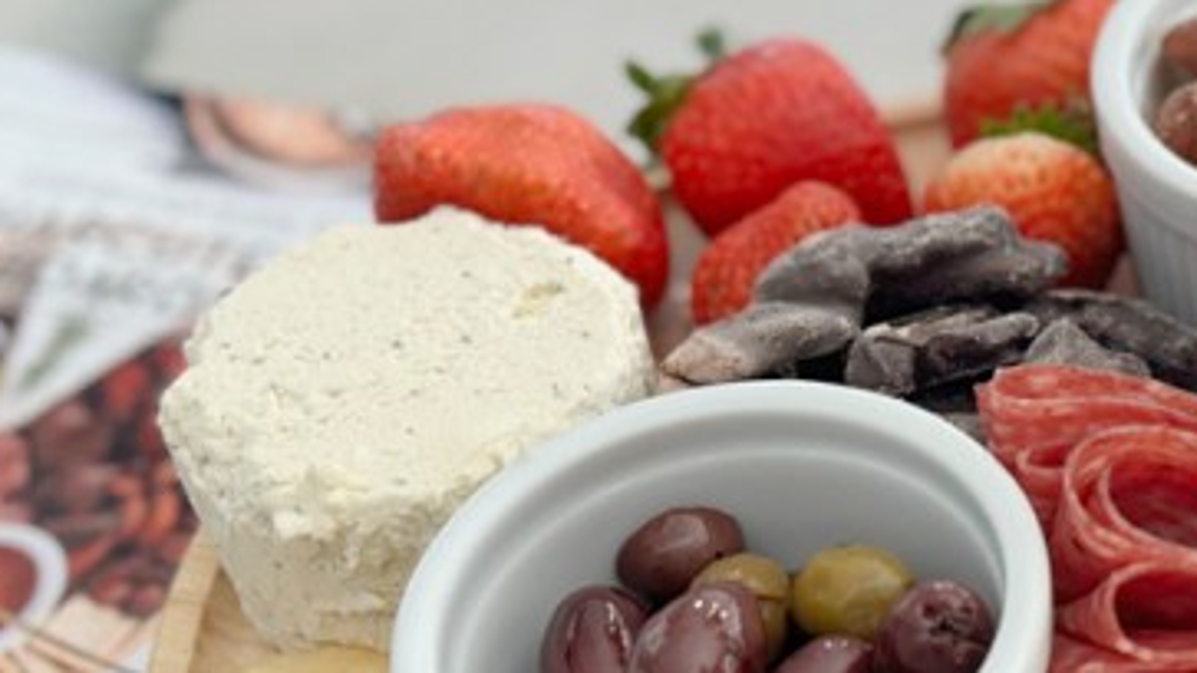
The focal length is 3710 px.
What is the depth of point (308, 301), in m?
0.52
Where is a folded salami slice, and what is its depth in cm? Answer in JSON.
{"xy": [1185, 585], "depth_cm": 47.8}
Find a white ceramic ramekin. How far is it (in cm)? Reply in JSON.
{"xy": [786, 516], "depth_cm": 49.8}
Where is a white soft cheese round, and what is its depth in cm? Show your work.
Position in the image: (384, 404)
Edge pixels: (212, 536), (595, 258)
Span in pixels = √((595 - 212)² + (536 - 258)²) = 473 px
True span ≈ 6.5 cm
Distance from the camera = focal length × true span / span in pixels = 3710 × 6.5 / 473 = 51.0 cm
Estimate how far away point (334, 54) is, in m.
0.68
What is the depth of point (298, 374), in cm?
50.9
